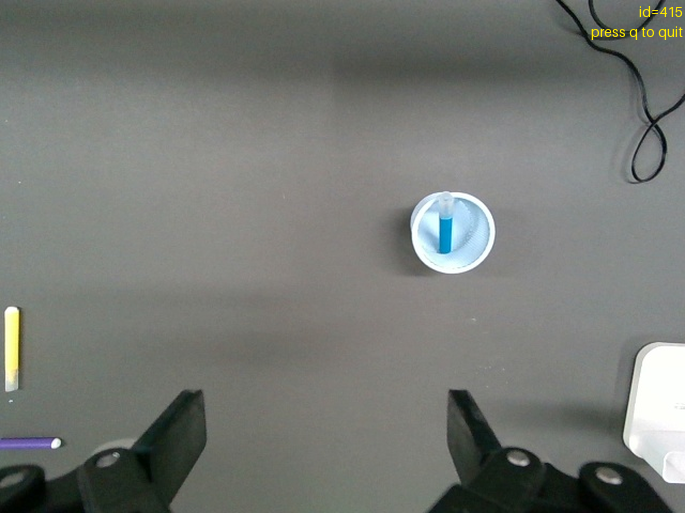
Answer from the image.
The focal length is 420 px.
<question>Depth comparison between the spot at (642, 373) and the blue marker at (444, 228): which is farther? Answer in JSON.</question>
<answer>{"estimate": "spot at (642, 373)"}</answer>
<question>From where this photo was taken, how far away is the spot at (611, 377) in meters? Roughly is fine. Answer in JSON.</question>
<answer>{"estimate_m": 0.58}</answer>
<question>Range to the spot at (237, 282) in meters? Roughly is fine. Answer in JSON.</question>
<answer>{"estimate_m": 0.59}</answer>
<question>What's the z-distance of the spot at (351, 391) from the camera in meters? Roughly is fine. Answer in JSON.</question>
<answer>{"estimate_m": 0.60}</answer>
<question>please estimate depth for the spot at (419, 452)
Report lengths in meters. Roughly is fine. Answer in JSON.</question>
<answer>{"estimate_m": 0.62}</answer>
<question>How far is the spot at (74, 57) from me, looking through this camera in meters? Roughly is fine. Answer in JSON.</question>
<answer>{"estimate_m": 0.54}</answer>
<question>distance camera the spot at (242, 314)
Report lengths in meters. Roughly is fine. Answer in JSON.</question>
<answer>{"estimate_m": 0.59}</answer>
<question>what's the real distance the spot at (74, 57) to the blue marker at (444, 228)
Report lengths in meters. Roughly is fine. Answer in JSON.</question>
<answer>{"estimate_m": 0.53}</answer>
